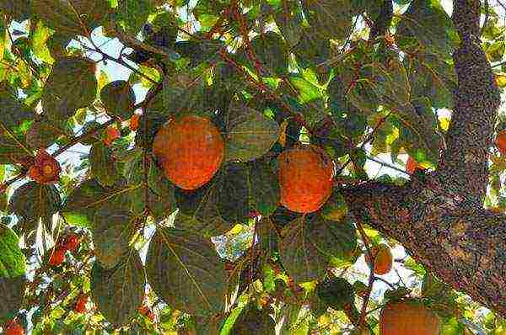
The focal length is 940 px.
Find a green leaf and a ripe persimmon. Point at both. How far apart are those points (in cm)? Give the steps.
Green leaf: pixel (186, 271), depth ≈ 93.3 cm
Ripe persimmon: pixel (189, 151), depth ≈ 90.9 cm
Offset in the image plane ≈ 11.9 cm
Depth offset = 93.3 - 90.9 = 2.4 cm
Straight-line distance = √(offset in the image plane² + depth offset²) = √(11.9² + 2.4²) = 12.1 cm
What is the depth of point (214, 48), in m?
0.970
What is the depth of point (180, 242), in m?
0.943
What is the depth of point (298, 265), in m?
1.085
